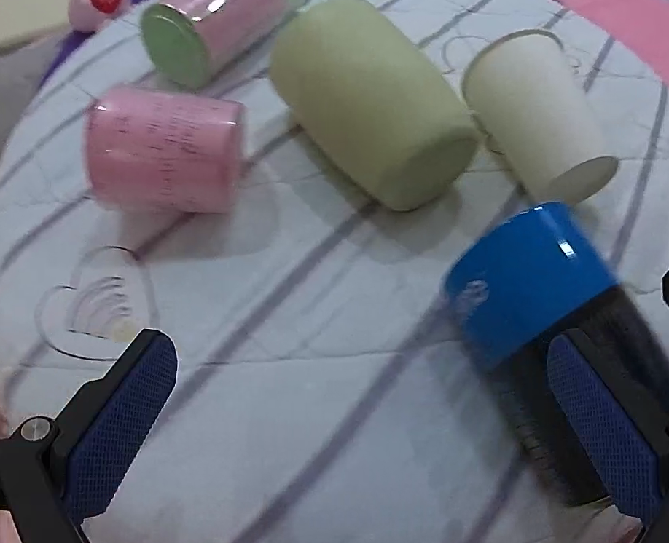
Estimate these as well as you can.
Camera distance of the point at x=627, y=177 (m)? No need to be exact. 0.24 m.
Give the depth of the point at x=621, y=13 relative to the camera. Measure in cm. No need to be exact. 67 cm.
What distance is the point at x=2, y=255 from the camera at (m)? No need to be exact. 0.21 m.
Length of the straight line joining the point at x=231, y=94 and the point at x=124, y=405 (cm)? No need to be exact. 24 cm.
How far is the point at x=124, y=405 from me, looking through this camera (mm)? 89 mm.
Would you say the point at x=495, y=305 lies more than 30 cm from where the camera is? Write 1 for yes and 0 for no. 0
